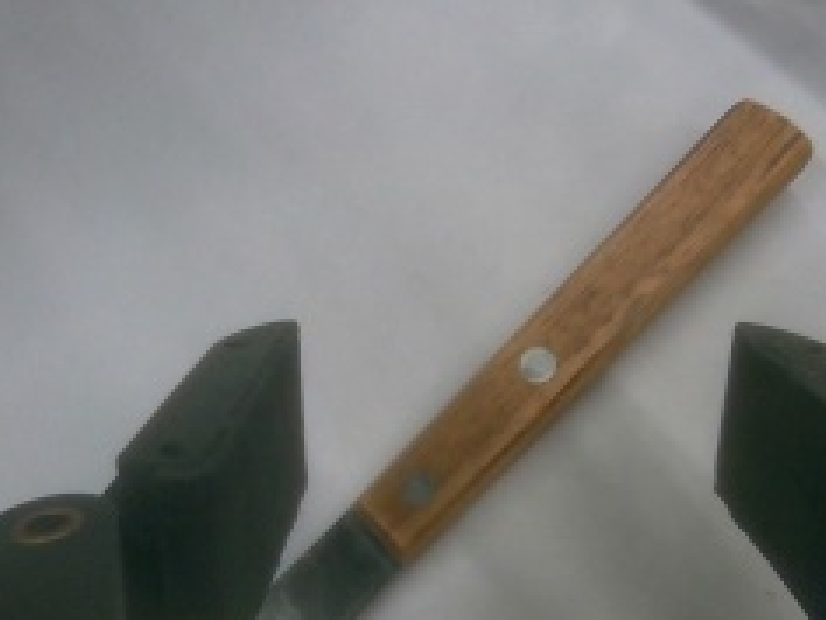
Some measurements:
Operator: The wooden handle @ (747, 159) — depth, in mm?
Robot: It's roughly 128 mm from the lens.
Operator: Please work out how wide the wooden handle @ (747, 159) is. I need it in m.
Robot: 0.013 m or so.
